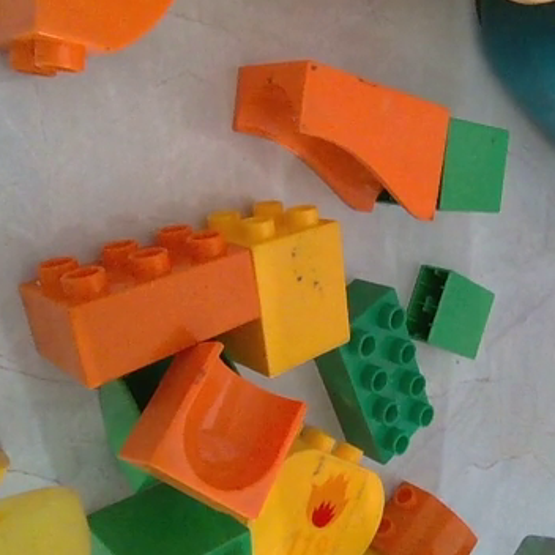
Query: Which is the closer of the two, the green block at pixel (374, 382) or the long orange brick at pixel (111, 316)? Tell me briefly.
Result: I'd say the long orange brick.
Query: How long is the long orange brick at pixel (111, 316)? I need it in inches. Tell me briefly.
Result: Around 2.2 in, longest side.
